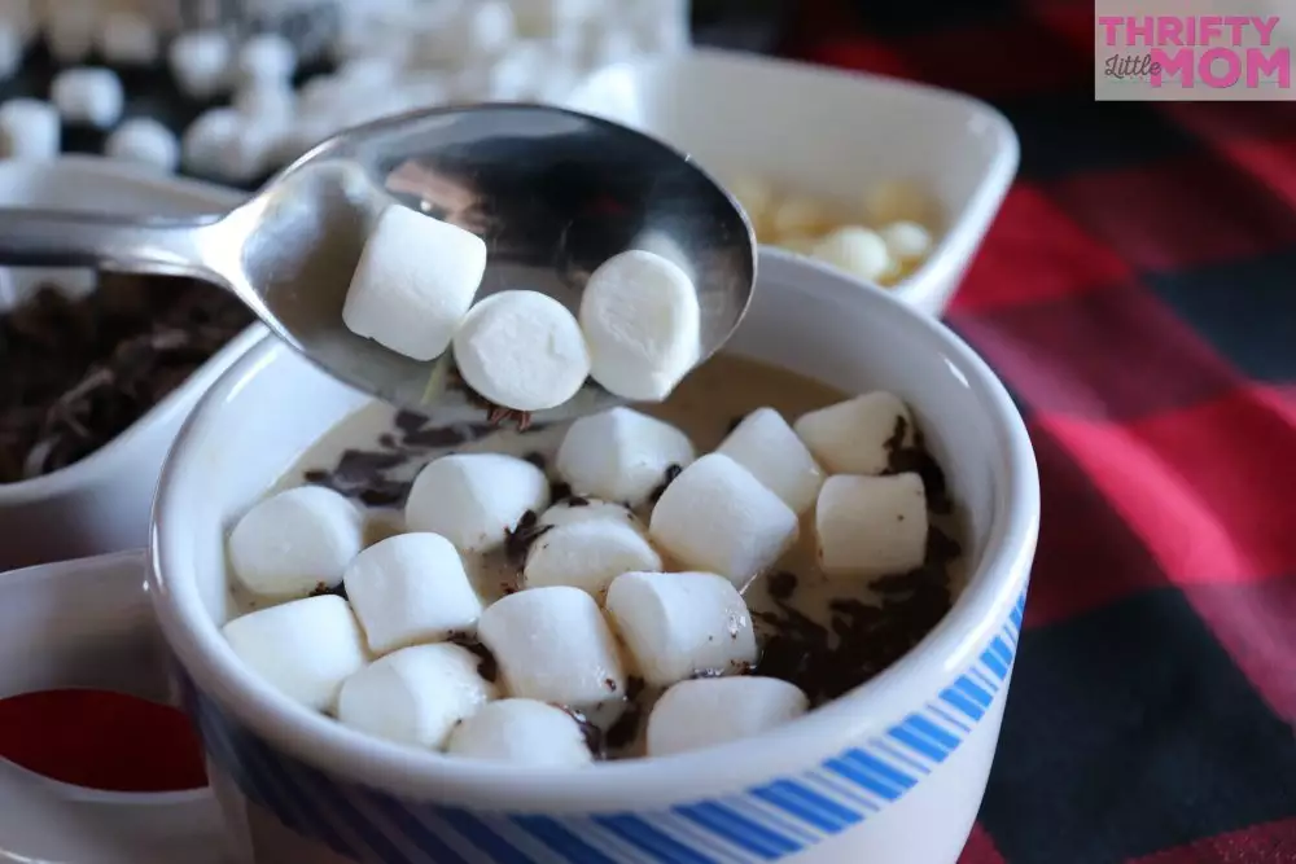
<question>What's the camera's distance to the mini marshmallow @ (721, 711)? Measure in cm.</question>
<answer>Depth: 17.0cm.</answer>
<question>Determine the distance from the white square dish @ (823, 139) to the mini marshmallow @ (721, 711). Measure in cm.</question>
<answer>Around 14.9cm, point to point.</answer>
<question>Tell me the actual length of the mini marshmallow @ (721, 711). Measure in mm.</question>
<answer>It comes to about 14mm.</answer>
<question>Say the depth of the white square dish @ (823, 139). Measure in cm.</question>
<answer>Depth: 30.2cm.</answer>
